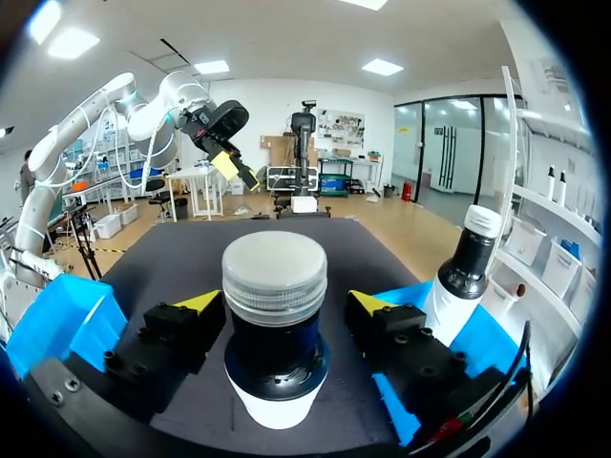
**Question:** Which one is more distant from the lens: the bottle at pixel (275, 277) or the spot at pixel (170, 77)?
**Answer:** The spot at pixel (170, 77)

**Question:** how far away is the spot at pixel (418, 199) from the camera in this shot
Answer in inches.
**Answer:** Approximately 147.6 in

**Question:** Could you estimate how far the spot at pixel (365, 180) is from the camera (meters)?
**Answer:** Approximately 4.524 m

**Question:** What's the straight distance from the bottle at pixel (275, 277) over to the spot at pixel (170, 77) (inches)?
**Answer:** Approximately 21.6 in

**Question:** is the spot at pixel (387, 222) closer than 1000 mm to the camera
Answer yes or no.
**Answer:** No

